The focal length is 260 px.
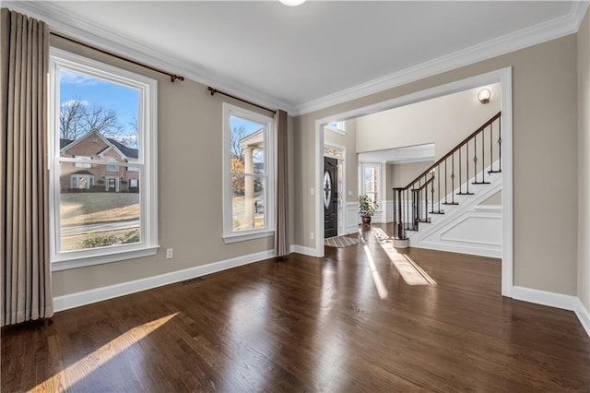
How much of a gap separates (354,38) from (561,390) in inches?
125

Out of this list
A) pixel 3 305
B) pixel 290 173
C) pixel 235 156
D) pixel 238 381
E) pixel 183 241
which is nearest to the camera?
pixel 238 381

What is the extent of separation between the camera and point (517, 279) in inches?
106

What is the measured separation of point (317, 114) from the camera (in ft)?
15.3

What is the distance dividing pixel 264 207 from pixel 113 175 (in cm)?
229

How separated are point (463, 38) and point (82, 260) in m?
4.57

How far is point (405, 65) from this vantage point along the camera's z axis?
336cm

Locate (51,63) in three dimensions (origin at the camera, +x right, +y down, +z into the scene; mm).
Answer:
(-2296, -1254, 2434)

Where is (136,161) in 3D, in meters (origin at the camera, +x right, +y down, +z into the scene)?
(-1.86, -0.41, 3.04)

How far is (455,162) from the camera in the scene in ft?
19.2

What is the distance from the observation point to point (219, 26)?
8.39ft

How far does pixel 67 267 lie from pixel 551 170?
4799 millimetres

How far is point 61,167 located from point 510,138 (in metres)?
4.57

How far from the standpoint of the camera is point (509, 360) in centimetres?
171

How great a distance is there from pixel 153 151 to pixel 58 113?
0.88m

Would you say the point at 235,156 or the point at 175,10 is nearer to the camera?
the point at 175,10

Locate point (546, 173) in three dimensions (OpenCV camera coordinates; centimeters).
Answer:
(248, -22, 255)

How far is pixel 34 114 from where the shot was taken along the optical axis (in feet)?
7.29

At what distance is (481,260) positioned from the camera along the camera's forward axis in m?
4.27

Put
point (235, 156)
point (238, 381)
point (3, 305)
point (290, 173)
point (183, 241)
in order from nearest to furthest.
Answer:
point (238, 381)
point (3, 305)
point (183, 241)
point (235, 156)
point (290, 173)

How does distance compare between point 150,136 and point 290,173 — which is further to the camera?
point 290,173

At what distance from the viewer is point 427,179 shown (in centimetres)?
795

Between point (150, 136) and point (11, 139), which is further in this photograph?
point (150, 136)
